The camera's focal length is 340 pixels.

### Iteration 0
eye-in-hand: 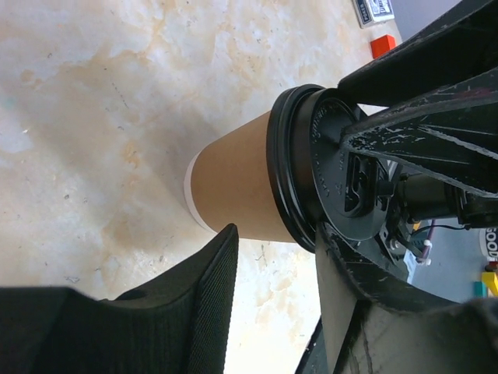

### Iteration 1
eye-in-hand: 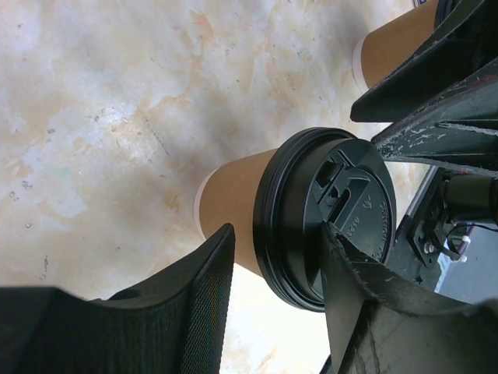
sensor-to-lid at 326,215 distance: 14.7 cm
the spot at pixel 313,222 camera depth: 13.9 cm
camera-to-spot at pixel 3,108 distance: 16.2 cm
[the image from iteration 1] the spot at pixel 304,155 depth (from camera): 14.9 cm
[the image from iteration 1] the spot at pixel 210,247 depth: 11.3 cm
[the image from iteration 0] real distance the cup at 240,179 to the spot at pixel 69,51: 11.4 cm
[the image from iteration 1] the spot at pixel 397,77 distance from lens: 18.1 cm
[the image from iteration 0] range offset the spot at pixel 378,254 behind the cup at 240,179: 22.0 cm
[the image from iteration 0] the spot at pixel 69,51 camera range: 18.3 cm
